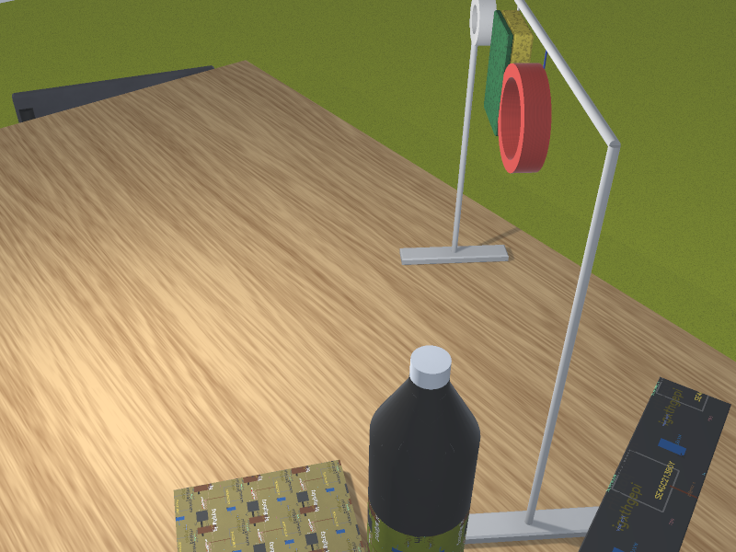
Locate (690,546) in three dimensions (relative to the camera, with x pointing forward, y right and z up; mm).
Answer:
(821, 331, -278)

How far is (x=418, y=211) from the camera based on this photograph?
1.307m

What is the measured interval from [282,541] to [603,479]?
35.9 cm

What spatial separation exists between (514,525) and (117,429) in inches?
18.24

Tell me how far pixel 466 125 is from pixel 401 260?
0.232m

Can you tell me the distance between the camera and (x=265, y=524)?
0.813m

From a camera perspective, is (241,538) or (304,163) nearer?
(241,538)

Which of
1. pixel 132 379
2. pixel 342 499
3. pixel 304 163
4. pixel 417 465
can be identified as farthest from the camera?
pixel 304 163

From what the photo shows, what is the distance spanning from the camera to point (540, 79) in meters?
0.705

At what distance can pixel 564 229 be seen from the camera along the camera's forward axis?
2.782 m

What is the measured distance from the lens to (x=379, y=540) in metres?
0.678

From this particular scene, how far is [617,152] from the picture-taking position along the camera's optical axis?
0.558 meters

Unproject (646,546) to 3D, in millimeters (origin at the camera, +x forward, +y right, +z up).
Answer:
(473, 164, -159)

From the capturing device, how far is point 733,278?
2.577m

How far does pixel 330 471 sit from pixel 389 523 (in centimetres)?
22.3

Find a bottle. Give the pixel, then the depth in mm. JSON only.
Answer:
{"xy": [421, 462], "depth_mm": 599}

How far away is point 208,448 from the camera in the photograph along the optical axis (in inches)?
35.97

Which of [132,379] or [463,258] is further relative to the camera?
[463,258]
